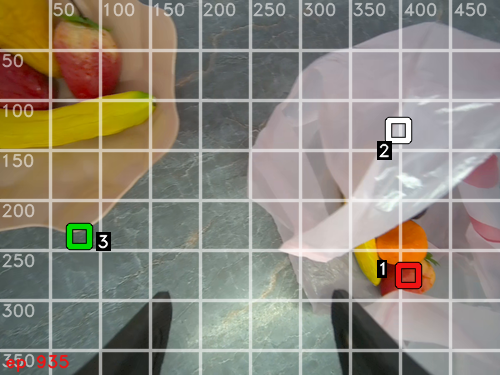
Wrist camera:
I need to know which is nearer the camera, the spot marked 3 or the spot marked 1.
I'd say the spot marked 3.
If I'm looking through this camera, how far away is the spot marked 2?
The depth is 4.2 inches.
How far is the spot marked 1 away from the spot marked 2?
roughly 9.7 inches
